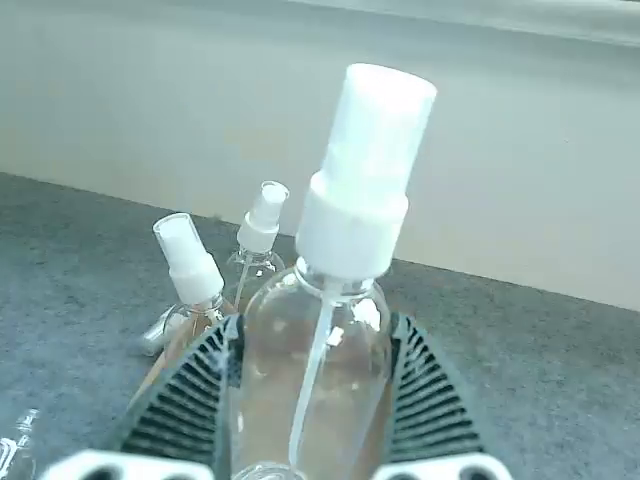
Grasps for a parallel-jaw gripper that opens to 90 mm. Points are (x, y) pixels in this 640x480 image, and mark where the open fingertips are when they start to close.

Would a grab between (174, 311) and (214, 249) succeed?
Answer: Yes

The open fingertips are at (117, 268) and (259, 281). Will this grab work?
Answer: Yes

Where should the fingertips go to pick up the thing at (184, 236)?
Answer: [[141, 272], [235, 279]]

